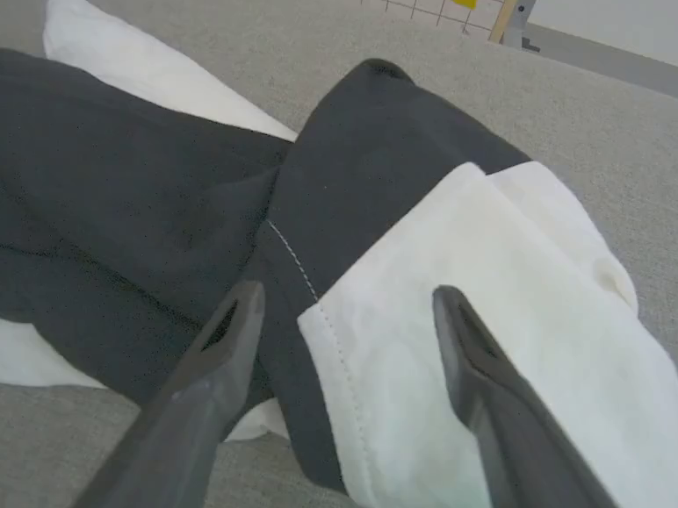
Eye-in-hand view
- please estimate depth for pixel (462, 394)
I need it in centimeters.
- I'd estimate 8.5 cm.
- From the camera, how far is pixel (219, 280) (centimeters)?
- Roughly 14.9 cm from the viewpoint.
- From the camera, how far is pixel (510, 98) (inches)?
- Roughly 11.2 in from the viewpoint.
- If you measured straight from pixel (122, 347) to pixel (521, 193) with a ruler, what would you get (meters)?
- My estimate is 0.159 m.
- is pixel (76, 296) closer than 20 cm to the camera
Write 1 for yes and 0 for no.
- 1
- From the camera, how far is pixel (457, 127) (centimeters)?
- 17.6 cm, roughly.
